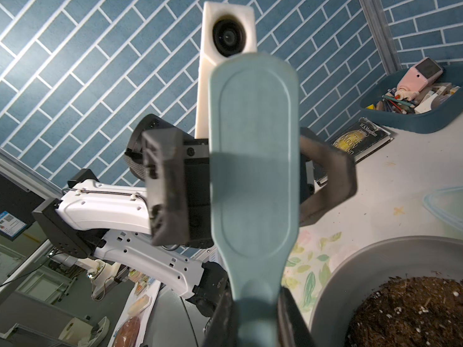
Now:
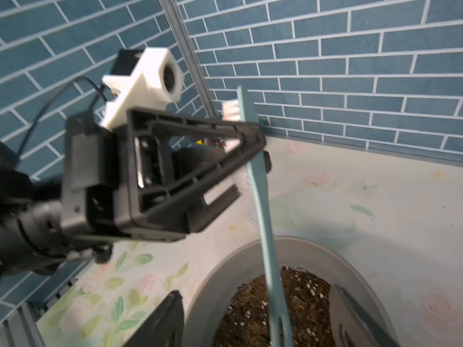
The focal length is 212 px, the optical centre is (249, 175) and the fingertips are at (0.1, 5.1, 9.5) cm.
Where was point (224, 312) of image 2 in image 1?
[370, 295]
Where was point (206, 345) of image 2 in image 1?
[344, 316]
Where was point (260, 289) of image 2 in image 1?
[420, 291]
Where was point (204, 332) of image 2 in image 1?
[343, 303]
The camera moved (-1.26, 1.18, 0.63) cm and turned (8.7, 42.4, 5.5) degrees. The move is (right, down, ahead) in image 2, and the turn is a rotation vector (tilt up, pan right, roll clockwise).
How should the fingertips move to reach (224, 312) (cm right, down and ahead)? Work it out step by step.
Match in image 1: (370, 295)
Lens distortion: small
With the camera's turn undone = (370, 295) rotated by (-8.7, -42.4, -5.5) degrees = (216, 317)
Parallax in x = 216 - 224 = -8 px, too small to triangulate
Depth by eye ~ 27.6 cm
Right of the camera ~ -3.3 cm
Down from the camera ~ 16.6 cm
From the fingertips = (right, down, depth) - fingertips = (-3.3, 16.6, 27.6) - (0.1, 5.1, 9.5) = (-3.4, 11.5, 18.1) cm
Between the fingers? no
